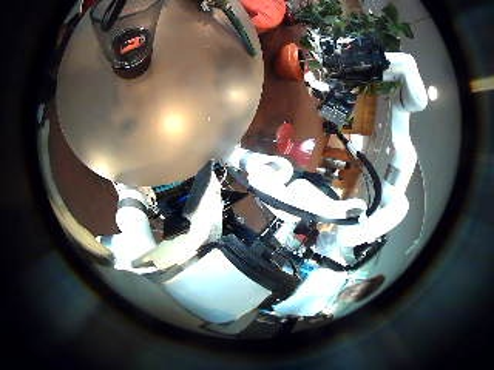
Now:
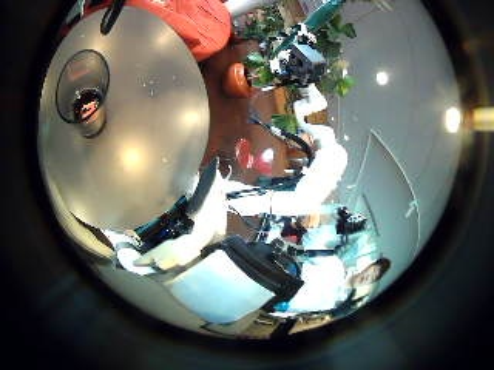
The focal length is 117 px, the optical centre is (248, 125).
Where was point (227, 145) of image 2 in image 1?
[269, 127]
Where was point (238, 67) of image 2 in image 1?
[292, 47]
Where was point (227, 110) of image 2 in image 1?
[275, 91]
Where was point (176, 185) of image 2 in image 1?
[216, 150]
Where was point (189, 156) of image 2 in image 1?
[236, 122]
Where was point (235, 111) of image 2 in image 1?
[282, 94]
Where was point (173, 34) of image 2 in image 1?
out of view
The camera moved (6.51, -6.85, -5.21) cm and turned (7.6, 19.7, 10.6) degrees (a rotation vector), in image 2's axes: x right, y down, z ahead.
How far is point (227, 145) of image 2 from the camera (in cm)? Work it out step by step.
Same point in image 1: (269, 127)
Lens distortion: small
Corrected for the turn = (269, 127) rotated by (-7.6, -19.7, -10.6) degrees = (230, 143)
Shift in x = 230 - 227 = 3 px, too small to triangulate
Estimated depth ≈ 204.8 cm
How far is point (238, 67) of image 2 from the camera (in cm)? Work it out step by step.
Same point in image 1: (292, 47)
Lens distortion: too large to triangulate
Estimated depth ≈ 185.4 cm
